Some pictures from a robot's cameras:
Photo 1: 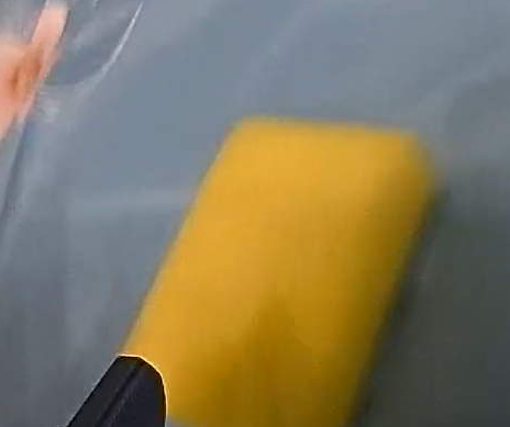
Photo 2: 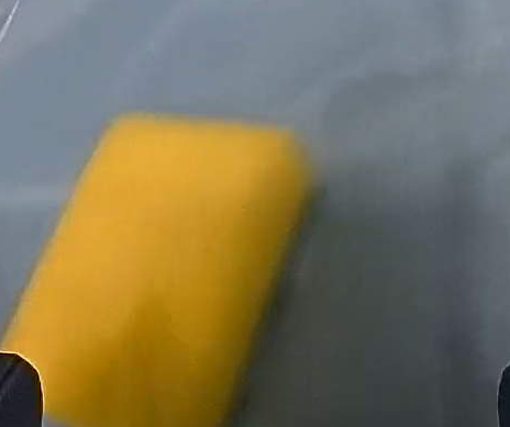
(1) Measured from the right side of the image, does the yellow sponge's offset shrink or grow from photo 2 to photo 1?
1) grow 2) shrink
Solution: 2
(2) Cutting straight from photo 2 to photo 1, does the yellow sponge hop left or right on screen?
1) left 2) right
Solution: 2
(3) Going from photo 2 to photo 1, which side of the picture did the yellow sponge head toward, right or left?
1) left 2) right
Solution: 2
